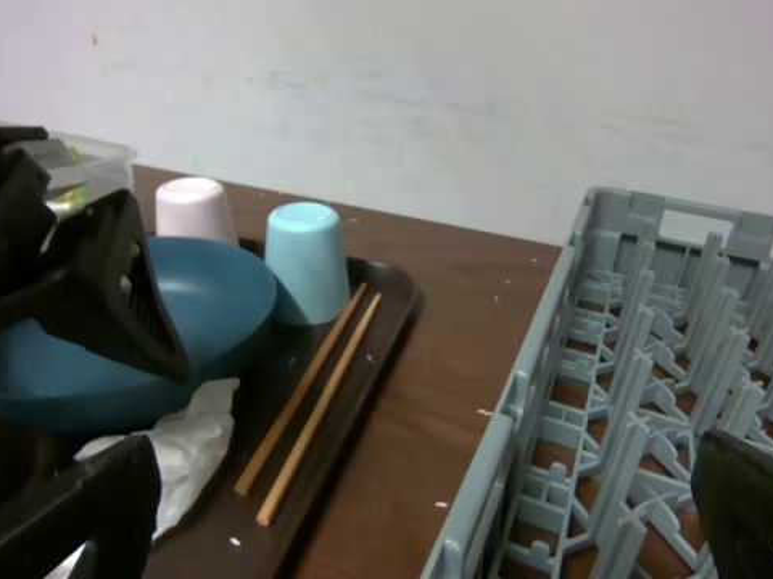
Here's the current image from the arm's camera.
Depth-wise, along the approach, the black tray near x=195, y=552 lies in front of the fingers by 10.4 cm.
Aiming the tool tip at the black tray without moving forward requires 11.4 cm left and 15.2 cm down.
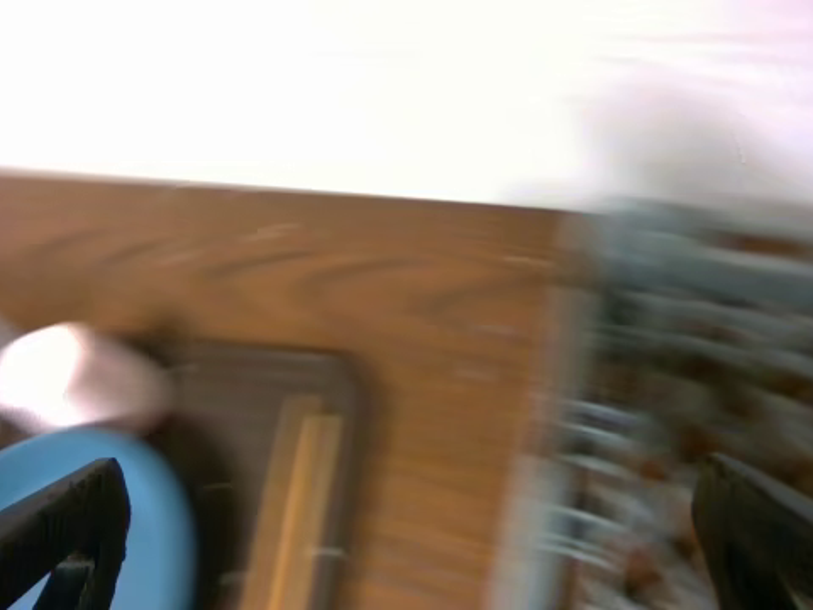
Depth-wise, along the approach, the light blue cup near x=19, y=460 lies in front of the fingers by 21.7 cm.
